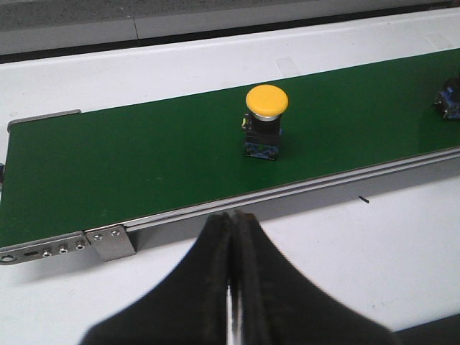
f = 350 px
The width across the yellow-capped button at [267, 100] works out to 3.7 cm.
The distance between the lens and the yellow-capped button at [267, 100] is 31.6 cm.
